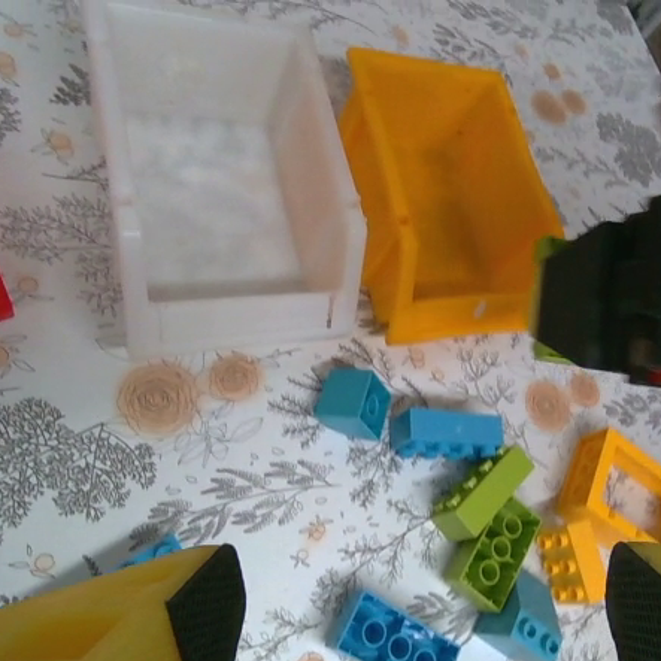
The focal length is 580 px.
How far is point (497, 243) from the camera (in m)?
0.423
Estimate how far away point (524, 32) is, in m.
0.584
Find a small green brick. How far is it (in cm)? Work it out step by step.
Position in the image: (476, 499)
Opposite edges: (443, 532), (525, 456)
Apparent size = sqrt((525 - 443)^2 + (532 - 456)^2) = 112 px
Physical size ≈ 6.8 cm
Depth = focal length * physical size / apparent size = 580 * 6.8 / 112 = 35.2 cm
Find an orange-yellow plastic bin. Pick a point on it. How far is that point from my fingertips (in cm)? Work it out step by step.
Where the fingertips would meet: pixel (425, 571), depth ≈ 9.4 cm
Orange-yellow plastic bin: pixel (457, 202), depth ≈ 45.1 cm
Ahead = object depth - fingertip depth = 45.1 - 9.4 = 35.7 cm
Right of the fingertips ≈ 3.2 cm
Down from the fingertips ≈ -15.6 cm
Total distance = sqrt(ahead^2 + right^2 + down^2) = sqrt(35.7^2 + 3.2^2 + (-15.6)^2) = 39.1 cm
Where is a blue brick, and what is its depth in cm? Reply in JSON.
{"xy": [373, 633], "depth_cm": 29.9}
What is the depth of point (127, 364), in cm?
30.8
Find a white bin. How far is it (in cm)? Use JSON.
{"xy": [240, 224], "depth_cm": 36.4}
